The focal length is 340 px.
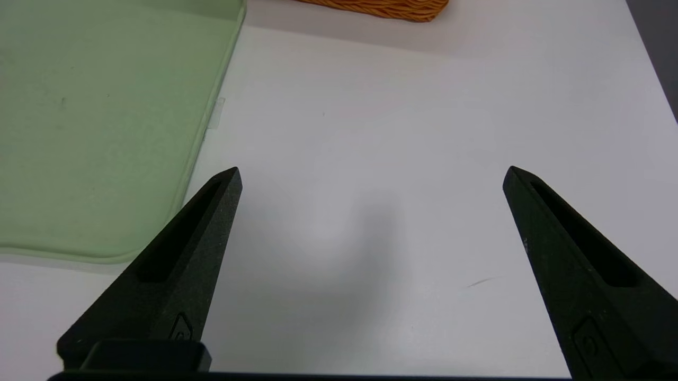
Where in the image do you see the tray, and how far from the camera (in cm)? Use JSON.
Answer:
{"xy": [79, 132], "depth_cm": 23.7}

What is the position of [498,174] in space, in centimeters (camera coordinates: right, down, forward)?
(12.0, -1.4, 26.2)

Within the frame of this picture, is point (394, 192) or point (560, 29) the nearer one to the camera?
point (394, 192)

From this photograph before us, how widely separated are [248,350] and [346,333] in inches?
2.22

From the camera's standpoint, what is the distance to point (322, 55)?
0.297 meters

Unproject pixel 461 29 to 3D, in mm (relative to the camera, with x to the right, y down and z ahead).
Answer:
(117, -160, 334)

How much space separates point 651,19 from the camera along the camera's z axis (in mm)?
447

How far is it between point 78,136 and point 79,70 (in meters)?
0.062

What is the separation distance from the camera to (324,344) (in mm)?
197

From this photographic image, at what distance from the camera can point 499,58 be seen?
32.1 cm

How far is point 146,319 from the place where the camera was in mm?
61

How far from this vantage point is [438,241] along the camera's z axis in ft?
0.762

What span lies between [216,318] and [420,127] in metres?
0.199

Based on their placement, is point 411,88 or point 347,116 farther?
point 411,88

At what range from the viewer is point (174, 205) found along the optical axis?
22.1 cm

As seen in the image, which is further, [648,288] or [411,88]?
[411,88]

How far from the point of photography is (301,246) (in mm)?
221
